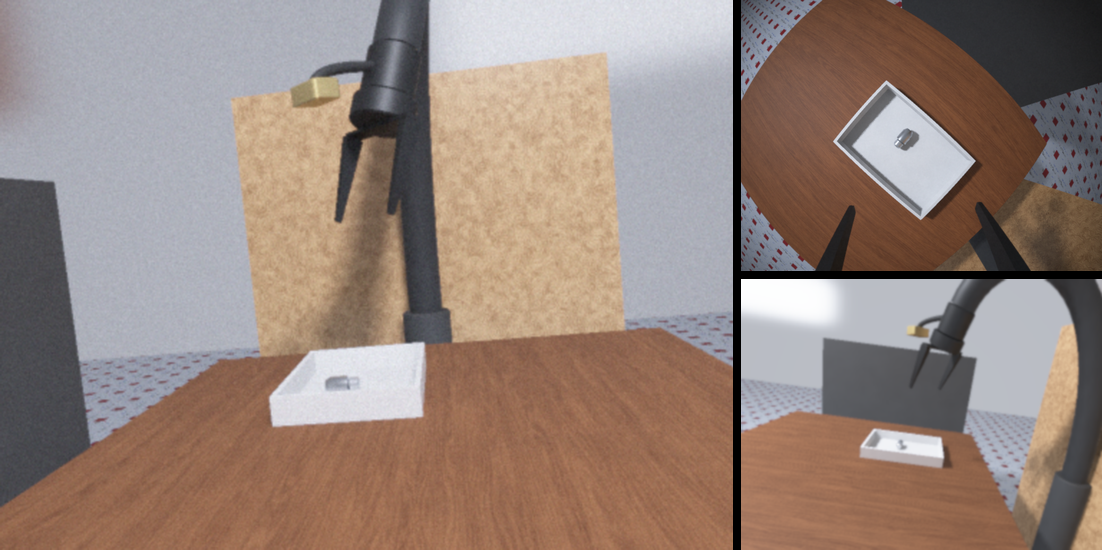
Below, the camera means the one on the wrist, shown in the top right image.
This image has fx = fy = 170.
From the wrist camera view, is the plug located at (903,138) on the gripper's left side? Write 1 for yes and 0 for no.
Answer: 1
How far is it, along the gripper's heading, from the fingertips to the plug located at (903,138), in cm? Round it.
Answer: Close to 19 centimetres.
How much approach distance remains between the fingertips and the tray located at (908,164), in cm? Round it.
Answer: Something like 19 centimetres.
